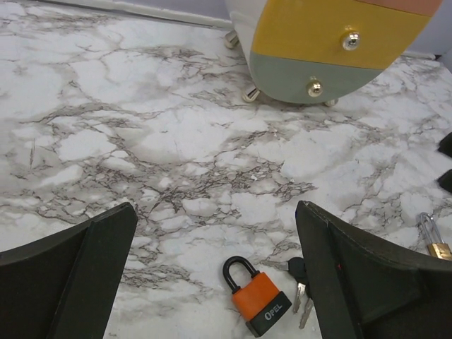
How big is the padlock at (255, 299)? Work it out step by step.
Actual size ≈ 7.0 cm
Opposite edges: (223, 266), (276, 321)
Size in the image = √((276 − 223)² + (321 − 266)²) = 76 px
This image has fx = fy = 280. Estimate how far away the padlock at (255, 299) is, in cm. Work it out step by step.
Depth = focal length × actual size ÷ size in the image = 280 × 7.0 ÷ 76 = 25.8 cm
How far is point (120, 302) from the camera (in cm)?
24.3
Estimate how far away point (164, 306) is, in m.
0.25
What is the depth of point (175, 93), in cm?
38.8
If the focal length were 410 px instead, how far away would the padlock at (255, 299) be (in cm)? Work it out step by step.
Depth = focal length × actual size ÷ size in the image = 410 × 7.0 ÷ 76 = 37.8 cm
